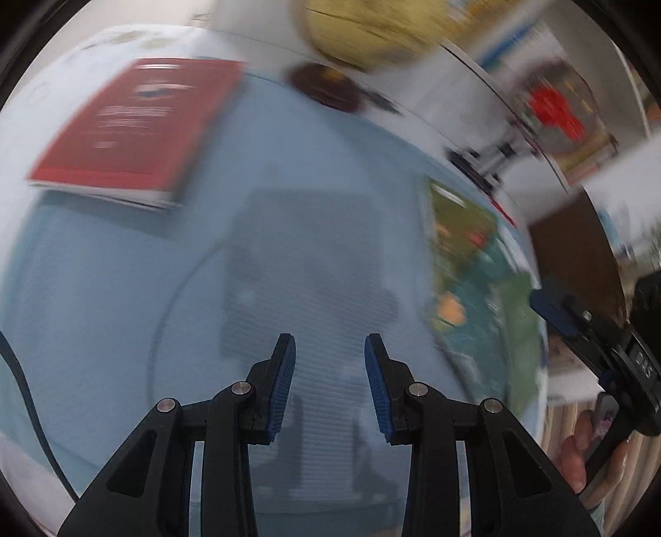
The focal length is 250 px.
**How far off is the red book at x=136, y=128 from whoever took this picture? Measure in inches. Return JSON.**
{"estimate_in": 5.6}

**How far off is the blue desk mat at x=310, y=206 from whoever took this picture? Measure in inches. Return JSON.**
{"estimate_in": 8.7}

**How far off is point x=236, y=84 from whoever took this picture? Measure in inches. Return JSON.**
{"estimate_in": 9.3}

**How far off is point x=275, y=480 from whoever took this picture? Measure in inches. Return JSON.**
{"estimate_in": 5.2}

